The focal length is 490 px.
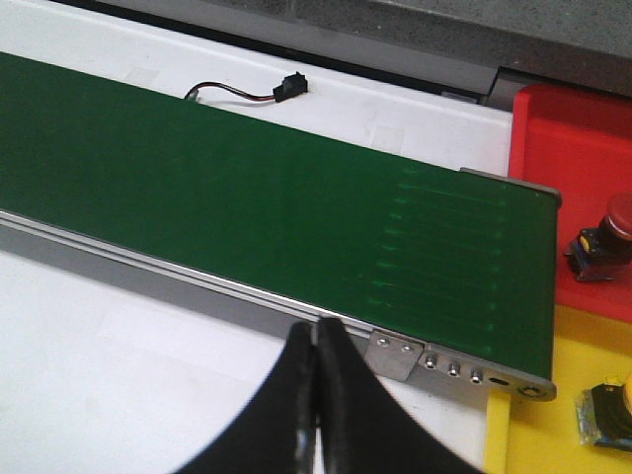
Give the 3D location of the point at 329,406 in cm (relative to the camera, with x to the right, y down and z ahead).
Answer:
(0.3, 3.1, 8.3)

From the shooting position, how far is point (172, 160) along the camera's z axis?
0.377m

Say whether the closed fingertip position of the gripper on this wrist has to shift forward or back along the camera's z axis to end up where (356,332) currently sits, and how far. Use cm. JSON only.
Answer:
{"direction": "forward", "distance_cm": 19.7}

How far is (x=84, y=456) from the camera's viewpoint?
320 millimetres

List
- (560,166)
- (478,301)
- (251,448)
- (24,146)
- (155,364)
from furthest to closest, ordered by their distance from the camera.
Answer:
(560,166)
(24,146)
(155,364)
(478,301)
(251,448)

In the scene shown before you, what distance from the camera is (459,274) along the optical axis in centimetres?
33.0

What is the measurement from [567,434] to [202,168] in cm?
32.3

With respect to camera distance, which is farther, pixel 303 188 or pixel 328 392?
pixel 303 188

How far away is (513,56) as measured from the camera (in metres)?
0.468

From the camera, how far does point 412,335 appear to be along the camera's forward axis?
30.4 cm

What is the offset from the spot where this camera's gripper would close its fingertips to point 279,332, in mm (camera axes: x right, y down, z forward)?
(-28, 50, 259)

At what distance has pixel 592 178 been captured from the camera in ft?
1.562

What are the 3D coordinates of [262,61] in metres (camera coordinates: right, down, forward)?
(-0.058, -0.188, 0.559)

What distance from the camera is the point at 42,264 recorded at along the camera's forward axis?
40.2 cm

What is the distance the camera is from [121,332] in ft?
1.214

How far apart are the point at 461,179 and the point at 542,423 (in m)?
0.183

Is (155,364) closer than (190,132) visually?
Yes

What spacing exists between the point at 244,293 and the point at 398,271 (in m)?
0.105

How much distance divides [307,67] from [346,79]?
0.154ft

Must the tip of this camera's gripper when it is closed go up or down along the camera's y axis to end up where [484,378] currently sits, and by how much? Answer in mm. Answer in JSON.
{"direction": "down", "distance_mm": 62}

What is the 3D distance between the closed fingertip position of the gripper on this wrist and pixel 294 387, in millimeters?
35

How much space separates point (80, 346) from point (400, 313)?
23.6cm

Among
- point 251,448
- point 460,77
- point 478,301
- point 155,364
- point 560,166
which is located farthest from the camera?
point 460,77

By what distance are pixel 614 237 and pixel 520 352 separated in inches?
5.20

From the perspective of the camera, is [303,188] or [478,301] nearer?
[478,301]

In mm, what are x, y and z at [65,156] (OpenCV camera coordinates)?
(-189, -53, 376)

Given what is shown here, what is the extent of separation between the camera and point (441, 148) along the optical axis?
19.26 inches
